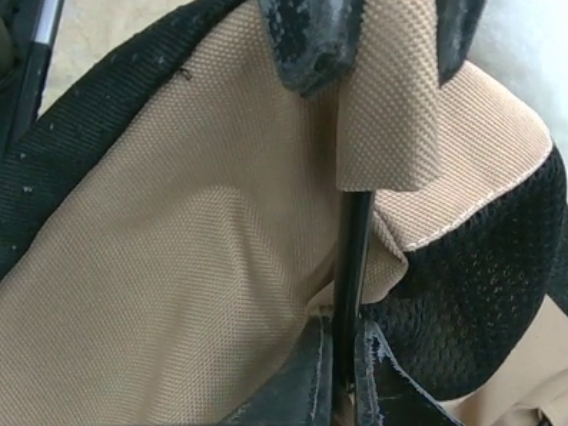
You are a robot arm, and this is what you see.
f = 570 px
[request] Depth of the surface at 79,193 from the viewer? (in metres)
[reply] The depth is 0.132 metres.
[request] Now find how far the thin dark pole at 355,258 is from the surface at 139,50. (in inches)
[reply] Looks like 2.5 inches.
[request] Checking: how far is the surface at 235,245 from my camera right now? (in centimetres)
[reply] Maybe 13.3 centimetres.
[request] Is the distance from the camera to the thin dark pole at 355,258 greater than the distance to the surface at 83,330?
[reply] no
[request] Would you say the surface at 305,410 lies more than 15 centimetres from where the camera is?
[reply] no
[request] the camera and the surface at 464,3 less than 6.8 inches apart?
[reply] yes
